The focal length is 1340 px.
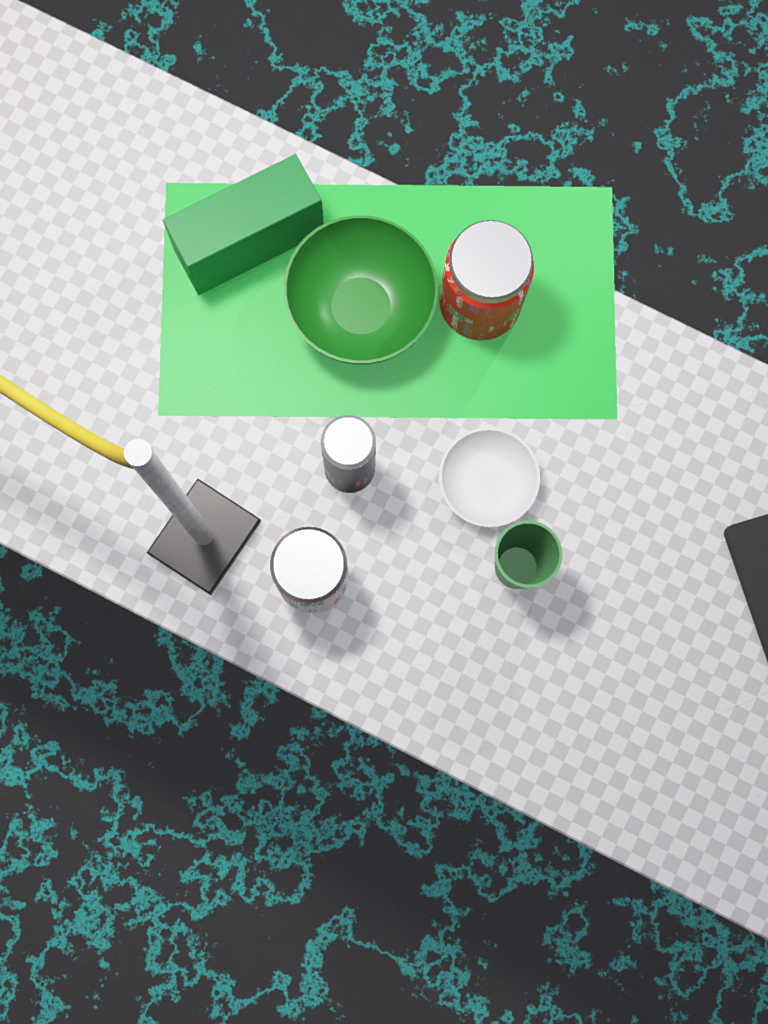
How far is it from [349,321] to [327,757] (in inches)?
34.62

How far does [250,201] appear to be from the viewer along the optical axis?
1.360m

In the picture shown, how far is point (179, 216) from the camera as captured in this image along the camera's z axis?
4.450ft

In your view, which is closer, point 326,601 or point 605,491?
point 326,601

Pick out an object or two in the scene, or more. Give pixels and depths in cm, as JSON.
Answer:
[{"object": "block", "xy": [245, 224], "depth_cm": 135.6}, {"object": "cup", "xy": [527, 555], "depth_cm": 139.2}]

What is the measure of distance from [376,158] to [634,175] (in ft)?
1.421

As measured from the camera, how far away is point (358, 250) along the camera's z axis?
143.0 cm

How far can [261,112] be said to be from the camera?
2.262m

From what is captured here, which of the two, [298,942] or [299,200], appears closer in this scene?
[299,200]

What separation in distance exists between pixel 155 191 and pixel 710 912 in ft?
4.448

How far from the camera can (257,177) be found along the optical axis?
136.4 centimetres

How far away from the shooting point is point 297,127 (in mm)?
2259

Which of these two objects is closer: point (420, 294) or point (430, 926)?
point (420, 294)

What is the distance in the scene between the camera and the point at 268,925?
204.3cm

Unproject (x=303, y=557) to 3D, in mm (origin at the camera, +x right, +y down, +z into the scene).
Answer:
(-77, 43, 1281)

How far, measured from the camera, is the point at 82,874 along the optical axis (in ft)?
6.732

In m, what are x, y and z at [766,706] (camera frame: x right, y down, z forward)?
(0.391, 0.199, 1.374)

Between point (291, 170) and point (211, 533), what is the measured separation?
37.8 centimetres
